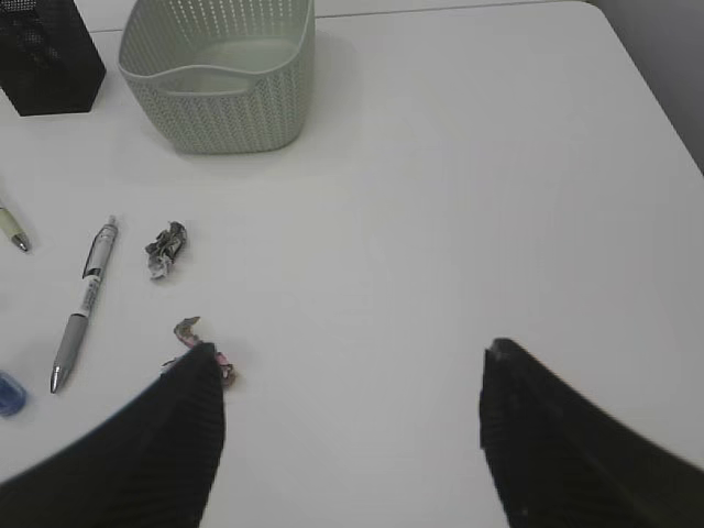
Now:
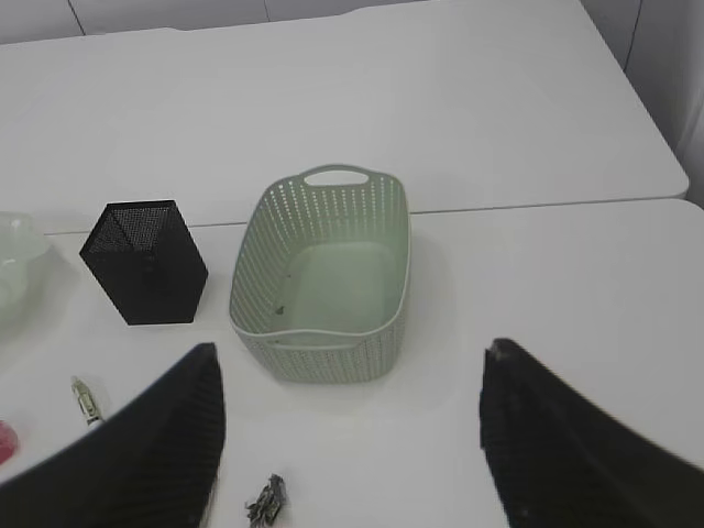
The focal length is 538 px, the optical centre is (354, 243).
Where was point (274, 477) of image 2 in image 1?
[175, 224]
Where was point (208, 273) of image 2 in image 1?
[105, 70]
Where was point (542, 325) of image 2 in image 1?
[441, 102]
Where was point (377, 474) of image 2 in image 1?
[278, 220]
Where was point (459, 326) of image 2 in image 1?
[362, 106]
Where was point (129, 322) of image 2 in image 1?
[21, 113]
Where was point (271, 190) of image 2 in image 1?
out of view
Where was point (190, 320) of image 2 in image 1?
[88, 110]
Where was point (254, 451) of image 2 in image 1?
[156, 210]
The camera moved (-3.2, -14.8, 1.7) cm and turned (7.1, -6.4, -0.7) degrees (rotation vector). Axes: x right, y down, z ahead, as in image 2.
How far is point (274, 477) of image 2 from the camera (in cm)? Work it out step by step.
Match in image 1: (175, 224)
Lens distortion: small
Corrected for the turn = (175, 224) rotated by (-7.1, 6.4, 0.7) degrees = (239, 289)
Shift in y = 289 − 477 = -188 px
Pixels from centre = 289 − 243 = 46 px
Depth = (focal length × move down − pixels from centre × move ahead) / shift = (538 × (-14.8) − 46 × 1.7) / (-188) = (-7962.4 − 78.2) / (-188) = -8040.6 / (-188) = 42.8 cm
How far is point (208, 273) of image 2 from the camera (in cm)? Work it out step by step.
Match in image 1: (105, 70)
Lens distortion: small
Corrected for the turn = (105, 70) rotated by (-7.1, 6.4, 0.7) degrees = (183, 144)
Shift in y = 144 − 273 = -129 px
Pixels from centre = 144 − 243 = -99 px
Depth = (focal length × move down − pixels from centre × move ahead) / shift = (538 × (-14.8) − (-99) × 1.7) / (-129) = (-7962.4 − (-168.3)) / (-129) = -7794.1 / (-129) = 60.4 cm
